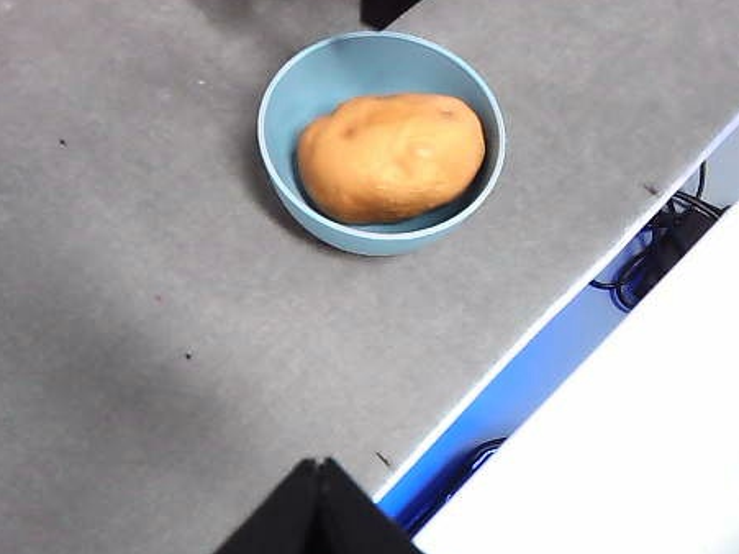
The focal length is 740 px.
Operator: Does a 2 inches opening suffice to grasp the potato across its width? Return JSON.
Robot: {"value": false}
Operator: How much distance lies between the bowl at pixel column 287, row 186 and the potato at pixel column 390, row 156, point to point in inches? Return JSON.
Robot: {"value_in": 2.4}
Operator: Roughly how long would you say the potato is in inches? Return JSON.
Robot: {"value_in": 3.6}
